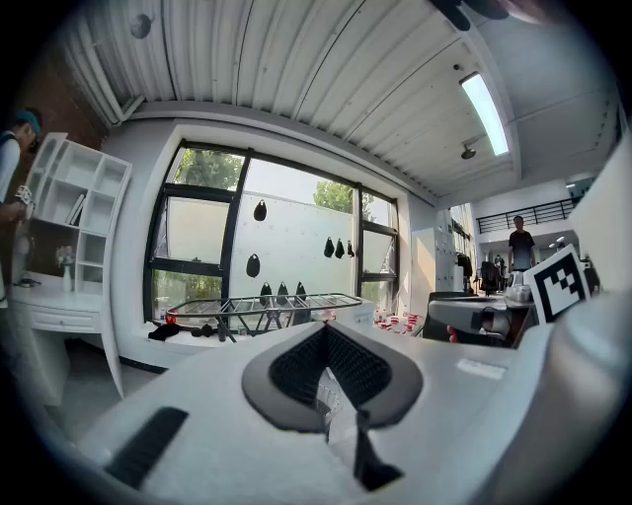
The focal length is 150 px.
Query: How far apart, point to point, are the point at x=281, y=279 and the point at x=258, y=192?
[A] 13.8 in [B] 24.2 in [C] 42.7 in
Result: [C]
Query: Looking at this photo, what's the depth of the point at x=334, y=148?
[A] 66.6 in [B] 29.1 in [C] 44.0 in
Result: [A]
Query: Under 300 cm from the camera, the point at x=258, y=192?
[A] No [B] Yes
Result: [B]
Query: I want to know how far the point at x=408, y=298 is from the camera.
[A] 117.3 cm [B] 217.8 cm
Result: [B]
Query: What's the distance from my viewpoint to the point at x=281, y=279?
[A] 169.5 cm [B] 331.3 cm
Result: [A]
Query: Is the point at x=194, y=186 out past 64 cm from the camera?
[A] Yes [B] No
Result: [A]
